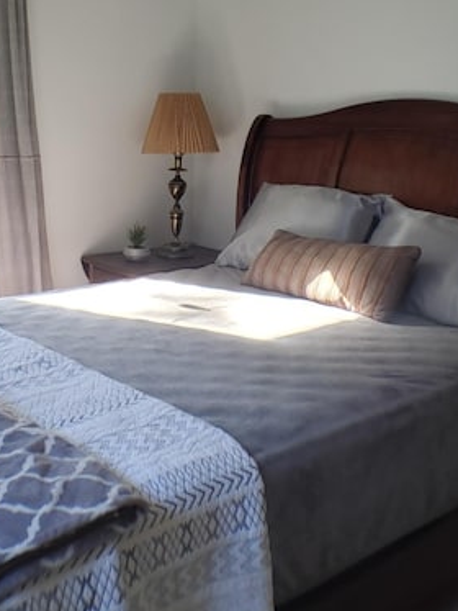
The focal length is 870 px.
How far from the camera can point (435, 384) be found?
2.47m

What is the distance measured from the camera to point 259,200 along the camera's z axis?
149 inches

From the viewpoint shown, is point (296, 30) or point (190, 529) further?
point (296, 30)

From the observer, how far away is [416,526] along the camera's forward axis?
7.77 feet

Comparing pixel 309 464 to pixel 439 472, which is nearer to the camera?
pixel 309 464

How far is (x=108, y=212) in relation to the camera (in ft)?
14.2

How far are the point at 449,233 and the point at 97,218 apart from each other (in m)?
1.83

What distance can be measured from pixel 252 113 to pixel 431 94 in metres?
1.02

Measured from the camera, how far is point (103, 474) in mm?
1769

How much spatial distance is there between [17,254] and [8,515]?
2.41m

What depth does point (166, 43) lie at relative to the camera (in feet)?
14.3

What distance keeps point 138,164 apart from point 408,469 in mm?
2552

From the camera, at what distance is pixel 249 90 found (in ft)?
13.8

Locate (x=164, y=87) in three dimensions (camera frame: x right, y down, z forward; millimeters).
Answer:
(-325, -1087, 4404)

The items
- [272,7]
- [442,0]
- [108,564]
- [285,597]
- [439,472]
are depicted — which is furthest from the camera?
[272,7]

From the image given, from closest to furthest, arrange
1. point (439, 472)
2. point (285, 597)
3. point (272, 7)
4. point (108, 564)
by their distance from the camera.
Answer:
1. point (108, 564)
2. point (285, 597)
3. point (439, 472)
4. point (272, 7)

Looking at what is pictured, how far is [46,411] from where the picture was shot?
2.15m

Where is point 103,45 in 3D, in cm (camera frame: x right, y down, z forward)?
(-59, -122, 412)

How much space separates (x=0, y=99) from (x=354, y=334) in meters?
1.92

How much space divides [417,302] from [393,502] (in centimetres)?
101

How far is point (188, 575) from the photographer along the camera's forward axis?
179 cm

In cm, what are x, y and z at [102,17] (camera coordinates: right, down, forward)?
(-59, -133, 409)

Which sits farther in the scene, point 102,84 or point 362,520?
point 102,84
